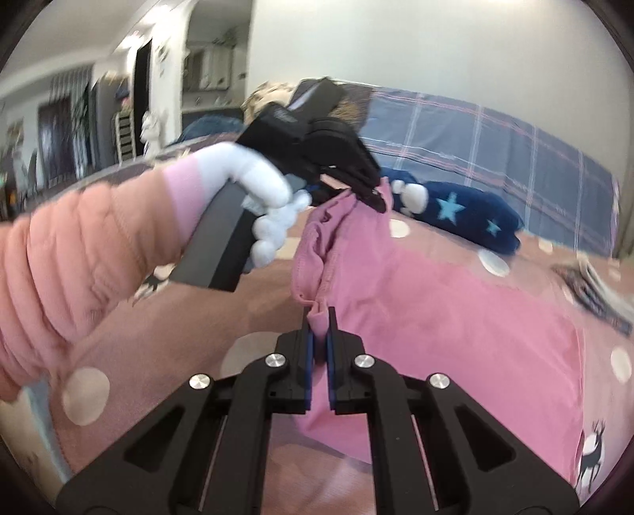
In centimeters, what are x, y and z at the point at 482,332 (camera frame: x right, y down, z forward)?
(17.4, 8.6, 20.4)

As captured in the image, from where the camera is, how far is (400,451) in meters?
0.040

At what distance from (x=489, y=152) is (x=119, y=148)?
15.122ft

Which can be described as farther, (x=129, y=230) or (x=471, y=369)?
(x=471, y=369)

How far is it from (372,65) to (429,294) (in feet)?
4.447

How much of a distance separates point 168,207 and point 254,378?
0.349 feet

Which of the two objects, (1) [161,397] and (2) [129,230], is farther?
(1) [161,397]

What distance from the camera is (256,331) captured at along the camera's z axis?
211mm

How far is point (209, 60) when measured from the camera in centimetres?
279.6

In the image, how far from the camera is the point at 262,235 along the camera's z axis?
146 mm

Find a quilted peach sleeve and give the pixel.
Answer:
(79,257)

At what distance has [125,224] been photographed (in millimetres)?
104

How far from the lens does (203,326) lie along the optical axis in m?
0.210

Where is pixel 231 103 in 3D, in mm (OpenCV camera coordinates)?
(-1342, -2315, 3131)

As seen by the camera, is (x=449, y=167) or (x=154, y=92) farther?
(x=154, y=92)

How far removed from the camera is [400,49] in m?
0.936

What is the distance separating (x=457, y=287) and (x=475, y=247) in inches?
6.16

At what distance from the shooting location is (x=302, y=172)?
0.171 meters
